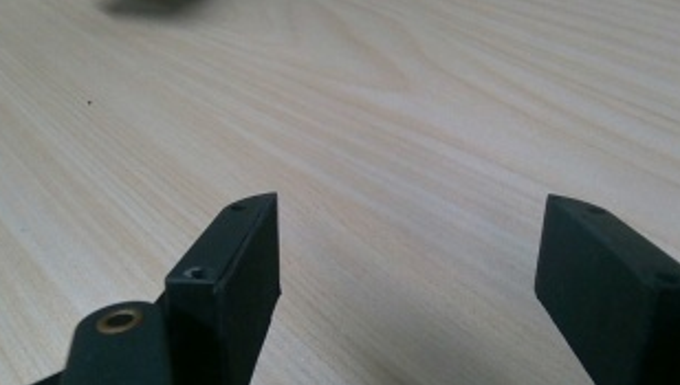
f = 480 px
The image puts point (406, 163) at a depth of 15.8 centimetres.
From the viewpoint of this photo, point (566, 62) is 16.6 centimetres away.
The range from the camera to point (3, 80) is 23.0 centimetres.
Between point (480, 166) and point (379, 84), the greater distance from the camera belongs to point (379, 84).
The z-distance from the camera to point (172, 227) is 16.4 centimetres.
